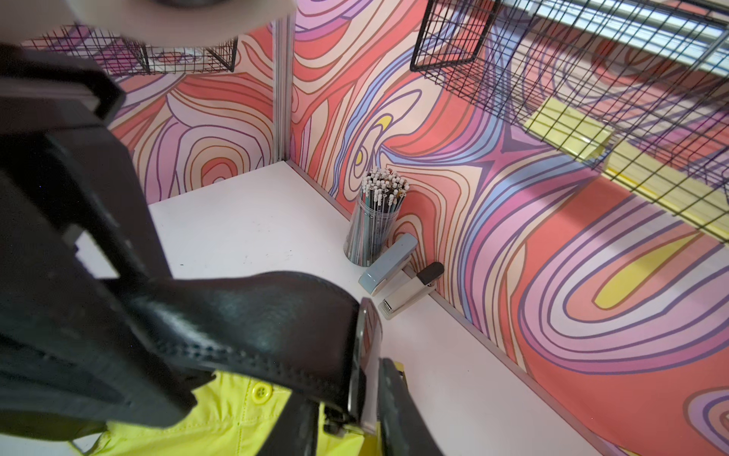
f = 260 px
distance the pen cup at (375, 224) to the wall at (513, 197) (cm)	23.2
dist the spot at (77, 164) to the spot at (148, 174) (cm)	62.5
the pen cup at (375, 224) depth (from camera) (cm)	48.0
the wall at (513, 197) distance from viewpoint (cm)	41.3
